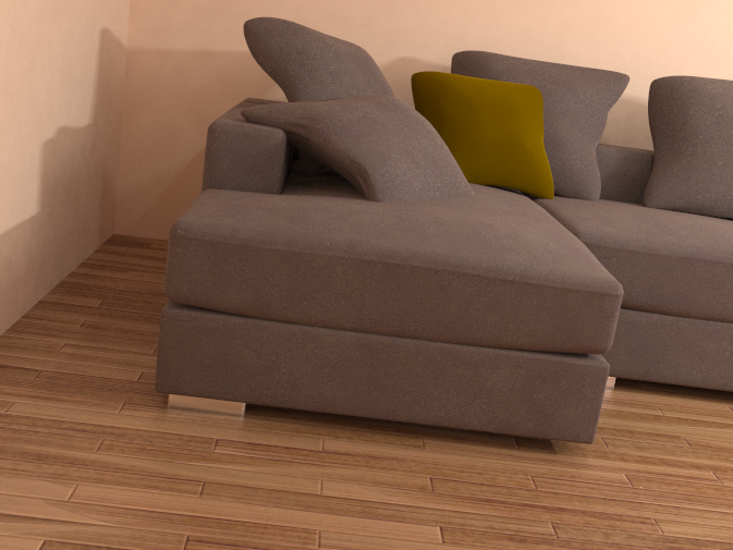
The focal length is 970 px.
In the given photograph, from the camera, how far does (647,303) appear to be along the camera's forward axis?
3.34m

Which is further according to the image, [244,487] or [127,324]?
[127,324]

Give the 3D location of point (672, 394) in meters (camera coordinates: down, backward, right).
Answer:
(0.43, -3.48, 1.10)

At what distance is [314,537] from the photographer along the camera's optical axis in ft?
7.07

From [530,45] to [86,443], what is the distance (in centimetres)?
298

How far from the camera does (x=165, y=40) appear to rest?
4494mm

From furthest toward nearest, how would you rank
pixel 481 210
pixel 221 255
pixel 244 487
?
pixel 481 210 > pixel 221 255 > pixel 244 487

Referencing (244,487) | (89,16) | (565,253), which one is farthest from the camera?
(89,16)

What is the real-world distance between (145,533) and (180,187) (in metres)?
2.80

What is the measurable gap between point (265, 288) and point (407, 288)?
15.3 inches

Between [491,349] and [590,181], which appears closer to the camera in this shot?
[491,349]

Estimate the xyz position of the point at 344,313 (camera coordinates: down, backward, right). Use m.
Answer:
(0.11, -2.66, -0.06)

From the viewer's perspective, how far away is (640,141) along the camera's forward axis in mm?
4671

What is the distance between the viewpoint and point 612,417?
317cm

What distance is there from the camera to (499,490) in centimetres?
252

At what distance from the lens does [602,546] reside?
2.31 meters

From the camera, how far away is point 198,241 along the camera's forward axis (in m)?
2.60

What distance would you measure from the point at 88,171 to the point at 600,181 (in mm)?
2150

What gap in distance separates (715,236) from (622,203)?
74cm

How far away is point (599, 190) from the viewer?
406cm

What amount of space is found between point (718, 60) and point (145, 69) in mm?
2689

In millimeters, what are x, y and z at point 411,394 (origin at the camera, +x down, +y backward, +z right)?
(338, -2722, 126)

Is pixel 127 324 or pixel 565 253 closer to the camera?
pixel 565 253
